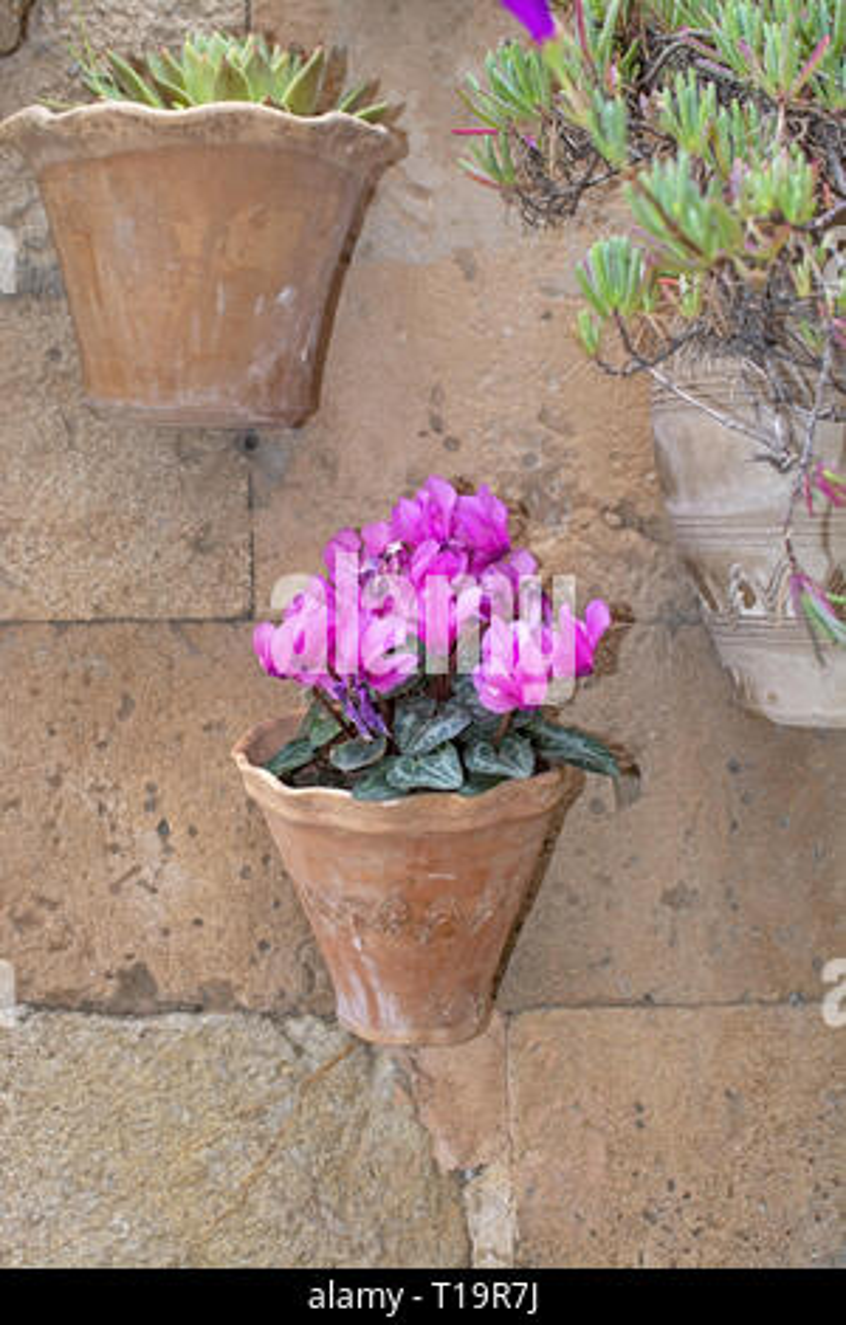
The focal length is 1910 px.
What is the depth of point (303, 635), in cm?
104.9
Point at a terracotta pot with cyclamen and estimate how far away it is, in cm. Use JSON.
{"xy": [421, 759], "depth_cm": 107.5}
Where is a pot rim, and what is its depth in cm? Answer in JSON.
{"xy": [410, 804], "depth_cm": 105.9}
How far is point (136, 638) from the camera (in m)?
1.259
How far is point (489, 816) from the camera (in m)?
1.075
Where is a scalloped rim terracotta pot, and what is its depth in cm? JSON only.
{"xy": [410, 889], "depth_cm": 109.4}
